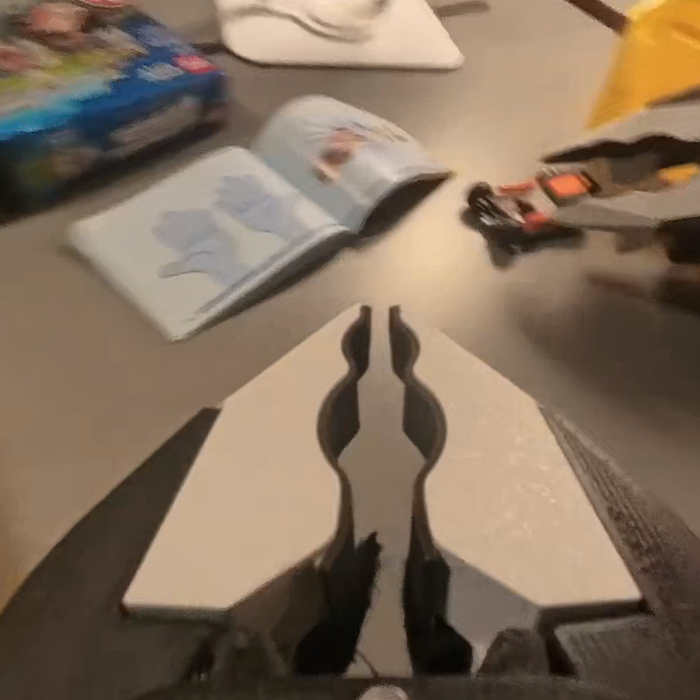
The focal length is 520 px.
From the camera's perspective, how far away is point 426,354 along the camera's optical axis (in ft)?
0.36

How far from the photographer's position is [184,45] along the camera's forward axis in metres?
0.40

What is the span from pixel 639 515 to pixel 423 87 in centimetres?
49.9

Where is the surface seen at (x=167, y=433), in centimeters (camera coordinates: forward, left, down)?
(26.4, 8.8, 4.2)

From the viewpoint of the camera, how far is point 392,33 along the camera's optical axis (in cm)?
53.9

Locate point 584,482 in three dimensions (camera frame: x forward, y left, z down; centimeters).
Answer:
(7.8, -3.7, 2.1)

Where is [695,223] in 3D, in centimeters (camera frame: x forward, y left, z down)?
(28.5, -19.8, -7.1)

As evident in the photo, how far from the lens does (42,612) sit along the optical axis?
2.56 inches

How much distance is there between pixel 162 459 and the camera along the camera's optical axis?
87 mm

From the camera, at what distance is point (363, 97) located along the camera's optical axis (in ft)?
1.54

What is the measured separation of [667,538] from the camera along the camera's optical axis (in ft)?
0.23

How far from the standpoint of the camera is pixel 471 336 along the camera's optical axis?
1.053 feet

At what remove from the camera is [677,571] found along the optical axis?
0.06 meters
